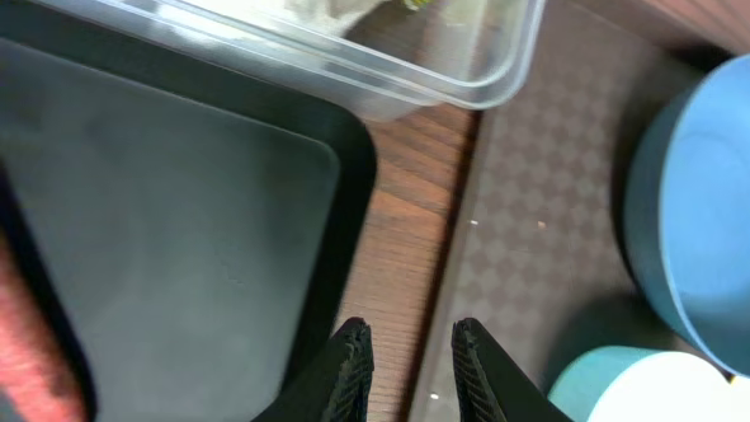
are your jaws left of the black tray at 190,174? (yes/no)
no
in the frame, does the pale blue bowl at 717,207 sit left or right of the black tray at 190,174?
right
Tell me whether the black tray at 190,174 has to head closer to the camera or farther from the camera to reach the pale blue bowl at 717,207.
farther
